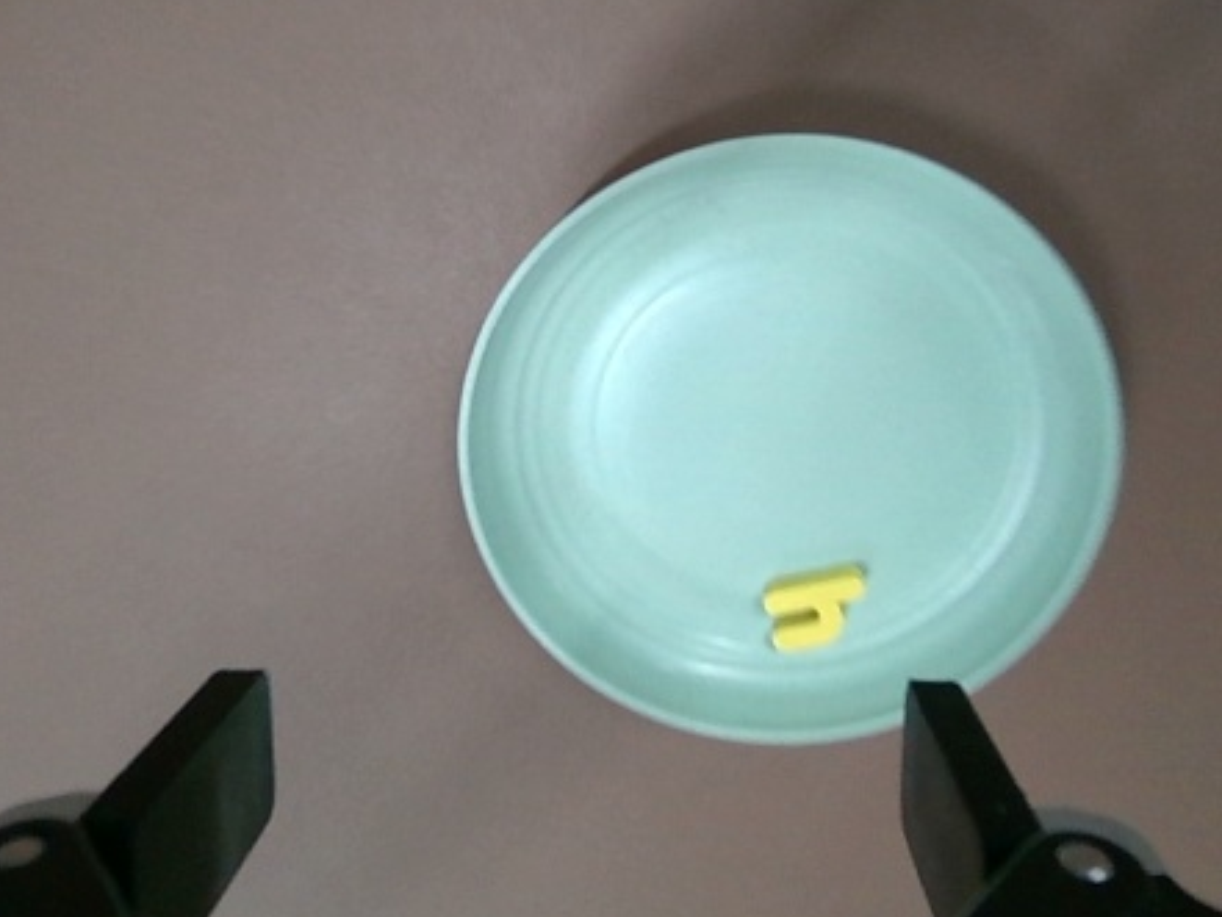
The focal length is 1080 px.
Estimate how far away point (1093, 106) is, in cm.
31.8
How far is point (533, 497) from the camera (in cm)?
35.1
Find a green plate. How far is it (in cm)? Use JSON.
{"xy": [796, 364], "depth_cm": 34.1}
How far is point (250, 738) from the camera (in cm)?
14.3
